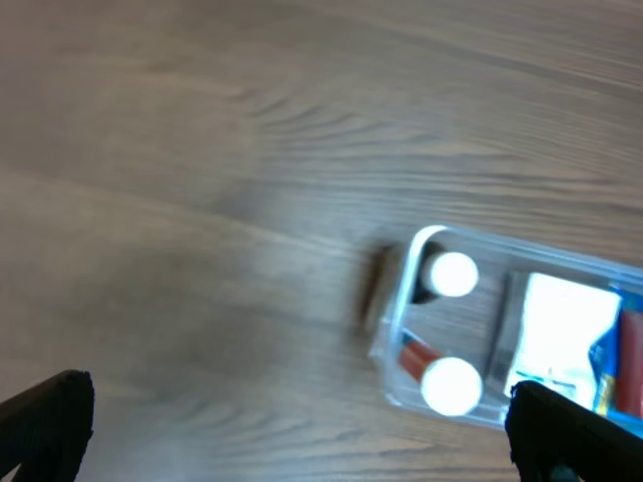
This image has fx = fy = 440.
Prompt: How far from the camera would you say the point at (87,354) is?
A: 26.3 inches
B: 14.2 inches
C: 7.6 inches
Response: B

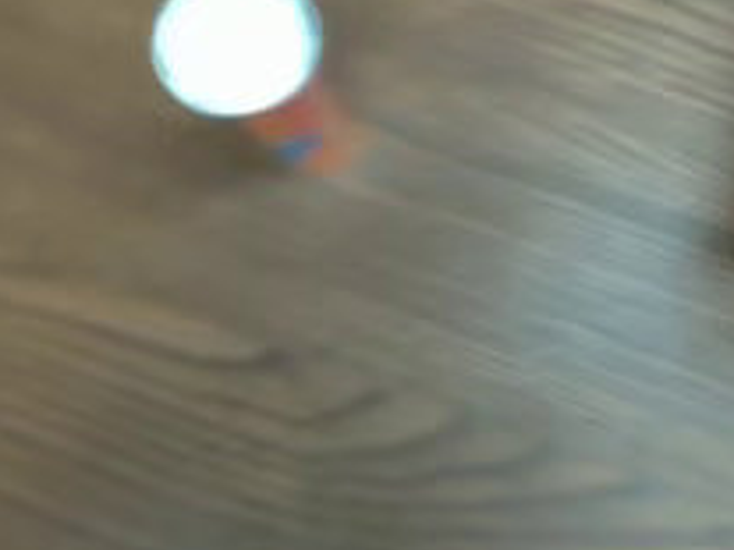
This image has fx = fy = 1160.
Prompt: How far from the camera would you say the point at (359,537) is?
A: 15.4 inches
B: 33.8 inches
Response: A

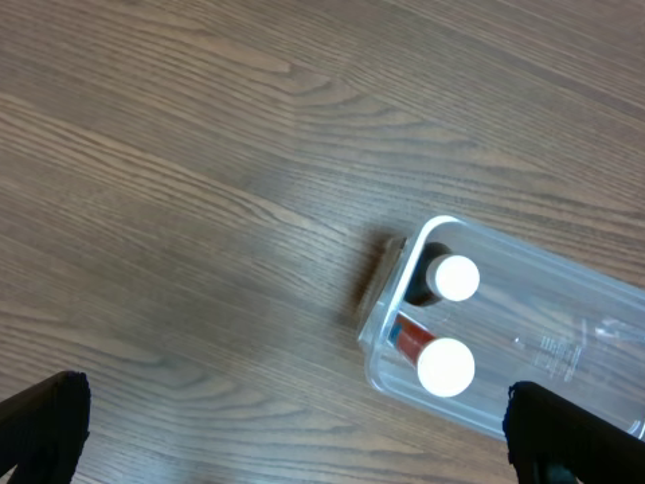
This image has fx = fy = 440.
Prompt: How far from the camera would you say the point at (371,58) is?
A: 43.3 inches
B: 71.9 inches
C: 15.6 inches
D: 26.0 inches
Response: C

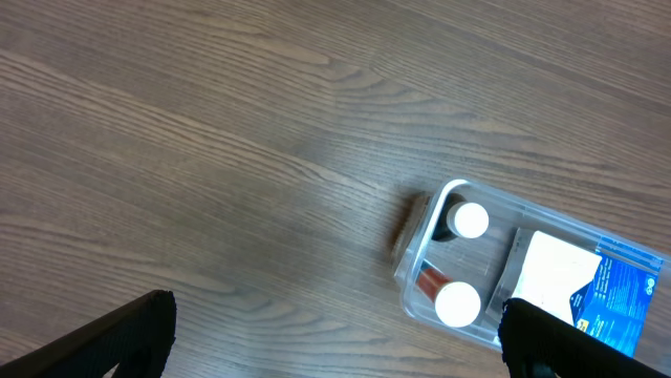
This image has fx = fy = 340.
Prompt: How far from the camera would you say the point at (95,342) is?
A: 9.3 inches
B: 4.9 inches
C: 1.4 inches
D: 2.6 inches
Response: D

